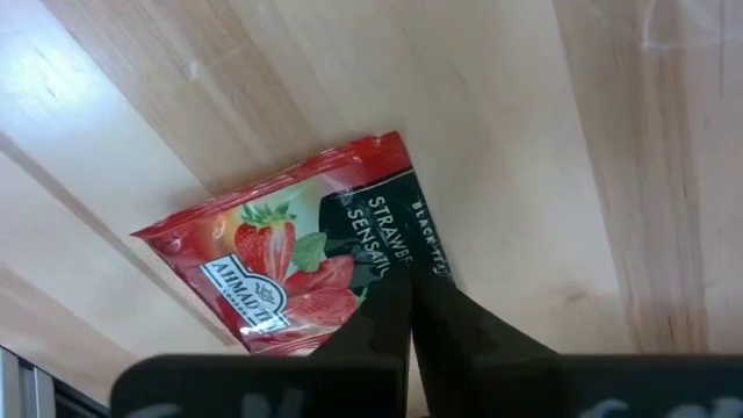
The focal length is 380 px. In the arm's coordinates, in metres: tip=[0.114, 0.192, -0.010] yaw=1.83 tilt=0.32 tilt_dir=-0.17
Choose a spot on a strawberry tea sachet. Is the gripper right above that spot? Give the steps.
Strawberry tea sachet: pixel (280, 250)
Spot straight below the gripper: (409, 270)
Offset right in the picture ≈ -0.034 m
Offset up in the picture ≈ 0.011 m
Picture right, in the arm's axes = (cos(yaw), sin(yaw)) = (cos(1.83), sin(1.83)) = (-0.256, 0.967)
Picture up, in the arm's axes = (-sin(yaw), cos(yaw)) = (-0.967, -0.256)
Move = offset right × picture right + offset up × picture up = -0.034 × (-0.256, 0.967) + 0.011 × (-0.967, -0.256) = (-0.002, -0.036) m
Target = tip + move = (0.114, 0.192) + (-0.002, -0.036) = (0.112, 0.156) m
Distance to move = √((-0.002)² + (-0.036)²) = 0.036 m
Lined up (within 0.02 m)? 0.036 ≥ 0.02, so no
